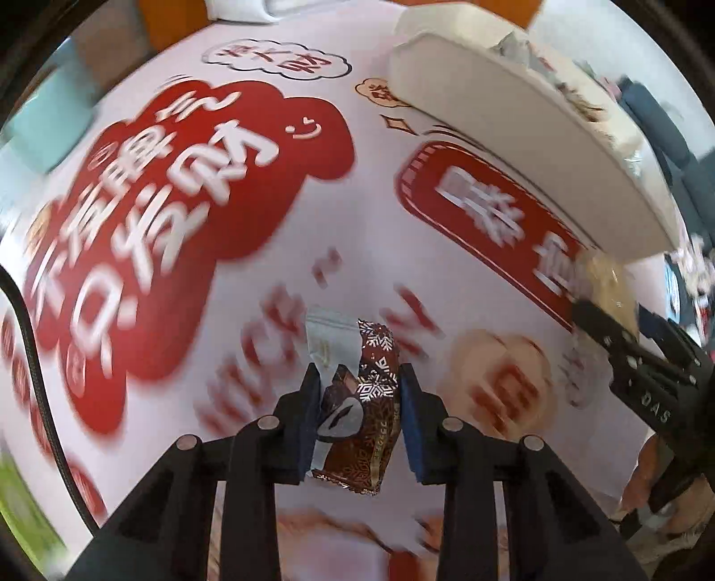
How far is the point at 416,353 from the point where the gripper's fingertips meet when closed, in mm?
32

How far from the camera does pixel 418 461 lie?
0.229ft

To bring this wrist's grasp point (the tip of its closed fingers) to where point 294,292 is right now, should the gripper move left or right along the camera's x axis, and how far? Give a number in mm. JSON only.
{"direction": "left", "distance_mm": 30}

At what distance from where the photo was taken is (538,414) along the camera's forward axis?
0.132 meters

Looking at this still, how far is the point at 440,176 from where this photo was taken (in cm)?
16.3

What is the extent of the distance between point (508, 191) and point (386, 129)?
0.330 feet

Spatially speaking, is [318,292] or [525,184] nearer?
[318,292]

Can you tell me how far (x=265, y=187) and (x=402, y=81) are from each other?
172 millimetres

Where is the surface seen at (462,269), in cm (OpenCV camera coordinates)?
(6.1, -1.9, 14.7)

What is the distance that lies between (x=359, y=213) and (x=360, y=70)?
171 mm

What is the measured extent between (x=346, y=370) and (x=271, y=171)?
0.414 feet

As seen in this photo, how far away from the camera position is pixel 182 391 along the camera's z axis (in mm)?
116

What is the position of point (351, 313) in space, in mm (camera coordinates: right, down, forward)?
(-2, 5, 134)

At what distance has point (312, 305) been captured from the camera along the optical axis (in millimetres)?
134

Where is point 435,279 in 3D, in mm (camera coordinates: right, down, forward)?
(43, -13, 144)

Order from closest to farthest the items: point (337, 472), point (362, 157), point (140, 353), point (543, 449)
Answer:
point (543, 449), point (337, 472), point (140, 353), point (362, 157)

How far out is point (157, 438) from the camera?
4.24 inches

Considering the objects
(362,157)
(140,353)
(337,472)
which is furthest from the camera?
(362,157)

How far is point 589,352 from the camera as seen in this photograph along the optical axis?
0.144m

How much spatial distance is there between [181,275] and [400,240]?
12.4cm

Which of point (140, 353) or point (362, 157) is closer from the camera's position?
point (140, 353)

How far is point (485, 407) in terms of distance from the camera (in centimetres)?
13.0

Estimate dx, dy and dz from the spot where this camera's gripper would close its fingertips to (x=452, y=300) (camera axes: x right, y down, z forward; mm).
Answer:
(52, -36, 11)

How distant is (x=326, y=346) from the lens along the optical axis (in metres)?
0.108

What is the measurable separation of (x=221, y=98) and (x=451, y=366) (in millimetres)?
269

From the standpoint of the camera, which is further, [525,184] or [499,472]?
[525,184]

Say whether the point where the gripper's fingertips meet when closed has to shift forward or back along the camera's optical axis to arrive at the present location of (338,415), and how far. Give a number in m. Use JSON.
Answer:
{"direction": "back", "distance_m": 0.031}
